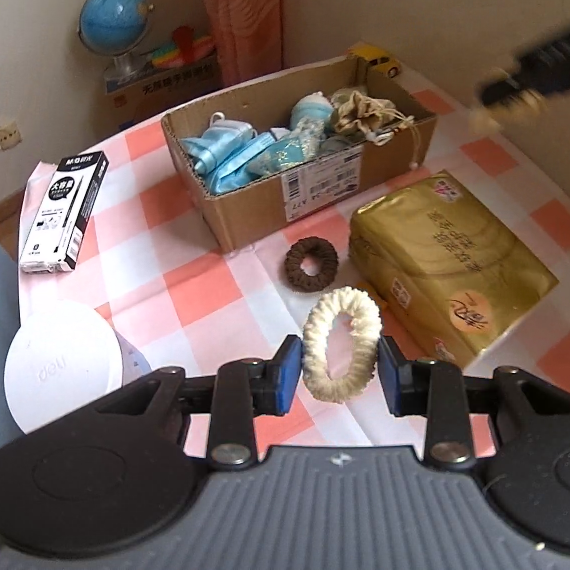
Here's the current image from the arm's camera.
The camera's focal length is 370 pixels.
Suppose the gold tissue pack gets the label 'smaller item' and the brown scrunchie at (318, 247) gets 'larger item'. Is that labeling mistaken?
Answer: Yes.
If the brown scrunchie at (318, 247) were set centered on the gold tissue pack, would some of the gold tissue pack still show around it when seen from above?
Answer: Yes.
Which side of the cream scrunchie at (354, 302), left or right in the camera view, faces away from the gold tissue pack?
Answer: Left.
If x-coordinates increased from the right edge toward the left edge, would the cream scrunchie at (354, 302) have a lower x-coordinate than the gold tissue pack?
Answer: No.
